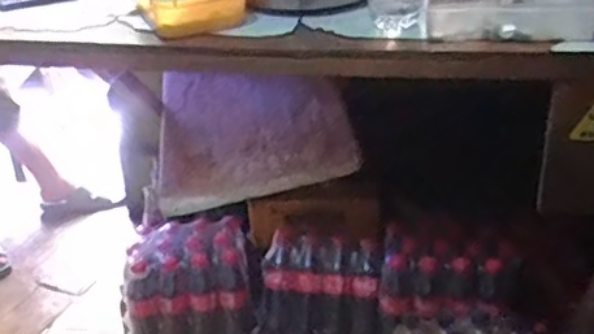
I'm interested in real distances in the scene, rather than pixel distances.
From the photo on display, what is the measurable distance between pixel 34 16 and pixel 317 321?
0.755m

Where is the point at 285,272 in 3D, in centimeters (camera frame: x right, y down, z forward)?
(-2.3, 20.1, 142.9)

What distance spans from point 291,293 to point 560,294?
1.596ft

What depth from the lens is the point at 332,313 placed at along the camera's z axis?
4.535 ft

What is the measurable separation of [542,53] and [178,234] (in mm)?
746

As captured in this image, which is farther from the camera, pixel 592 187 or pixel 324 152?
pixel 324 152

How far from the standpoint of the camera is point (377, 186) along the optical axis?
57.41 inches

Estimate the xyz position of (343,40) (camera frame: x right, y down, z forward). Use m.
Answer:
(0.071, -0.193, 1.119)

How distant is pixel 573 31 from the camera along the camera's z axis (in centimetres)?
105.4

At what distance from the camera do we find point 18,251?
202.3 cm

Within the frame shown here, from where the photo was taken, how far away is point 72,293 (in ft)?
6.184

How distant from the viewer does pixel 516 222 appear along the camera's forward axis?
133.0 cm

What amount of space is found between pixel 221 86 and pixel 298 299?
449 millimetres

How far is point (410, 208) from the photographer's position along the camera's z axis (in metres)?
1.452

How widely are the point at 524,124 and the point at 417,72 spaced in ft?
0.631

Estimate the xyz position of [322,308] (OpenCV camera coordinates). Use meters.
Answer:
(0.047, 0.261, 1.384)

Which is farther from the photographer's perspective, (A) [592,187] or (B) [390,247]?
(B) [390,247]

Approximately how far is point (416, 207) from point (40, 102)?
3.527 feet

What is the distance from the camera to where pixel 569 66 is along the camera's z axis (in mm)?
1057

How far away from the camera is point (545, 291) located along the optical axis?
137.4cm
